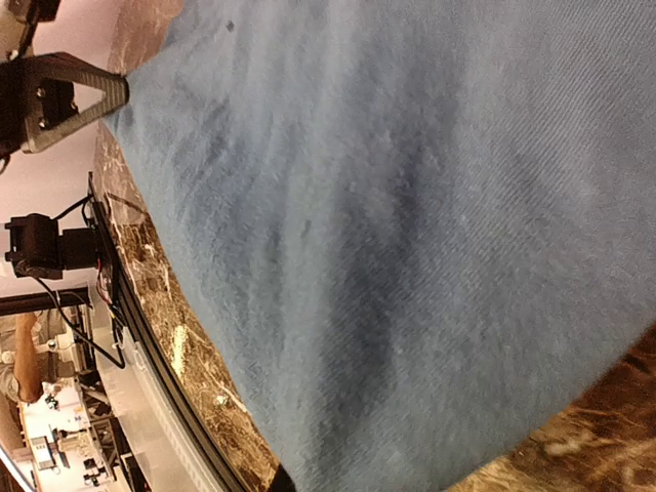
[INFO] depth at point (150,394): 35.7cm
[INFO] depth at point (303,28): 11.6cm
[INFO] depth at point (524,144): 8.1cm
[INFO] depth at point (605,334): 6.8cm
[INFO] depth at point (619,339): 6.3cm
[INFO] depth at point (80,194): 60.3cm
